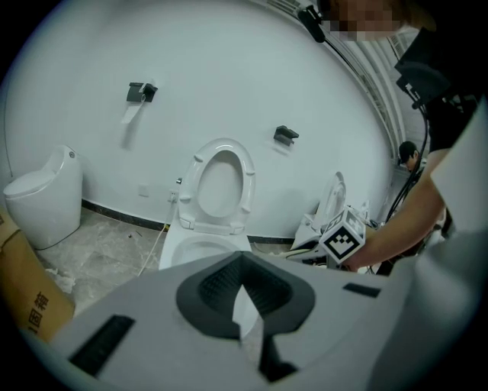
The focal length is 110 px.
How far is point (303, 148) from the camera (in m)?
0.973
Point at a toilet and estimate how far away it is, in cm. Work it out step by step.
Pixel: (216, 197)
Opposite edges: (177, 202), (251, 208)
Size in pixels = sqrt((251 - 177)^2 + (208 - 202)^2) = 74 px
True size ≈ 35.0 cm
Distance from the camera = focal length * true size / size in pixels = 110 * 35.0 / 74 = 52.0 cm
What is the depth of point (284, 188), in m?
1.057
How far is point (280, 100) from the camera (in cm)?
77.2
